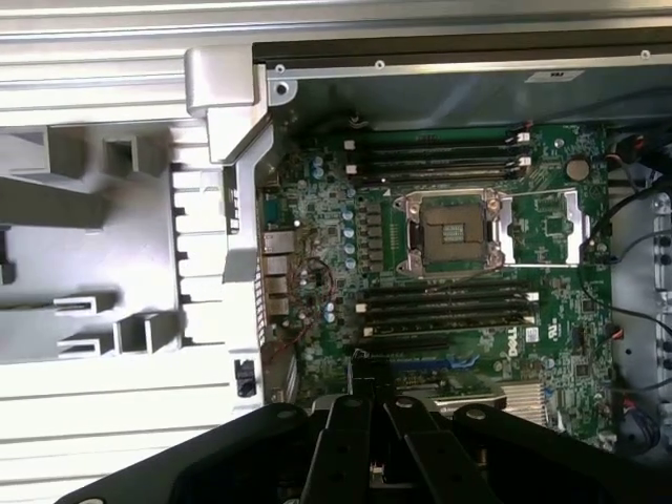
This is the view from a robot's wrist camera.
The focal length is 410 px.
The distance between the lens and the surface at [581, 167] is 0.361 meters.
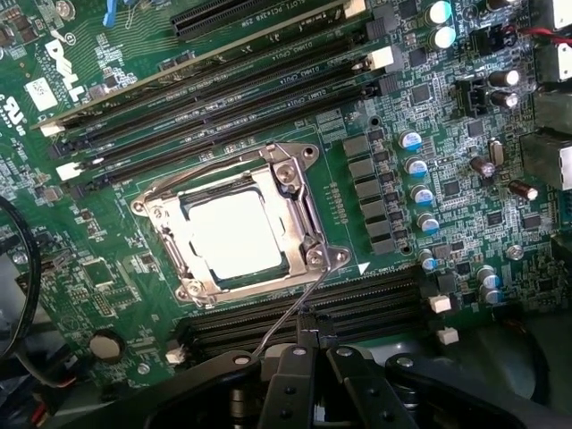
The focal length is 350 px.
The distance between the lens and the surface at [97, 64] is 0.162 meters.
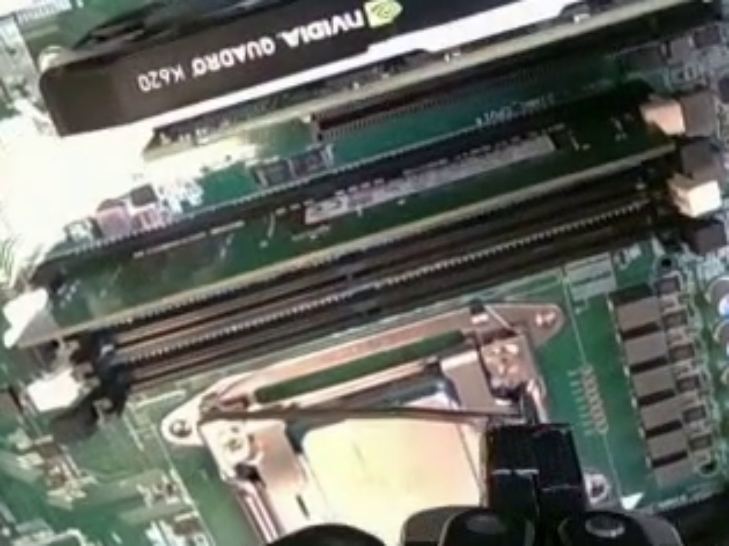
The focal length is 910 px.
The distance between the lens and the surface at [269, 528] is 0.245 meters.
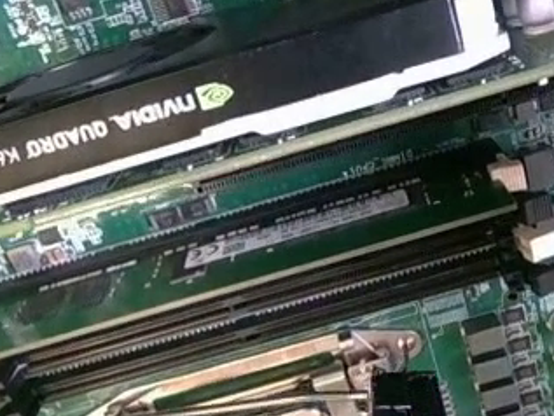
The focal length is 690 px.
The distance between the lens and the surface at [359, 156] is 0.171 meters.
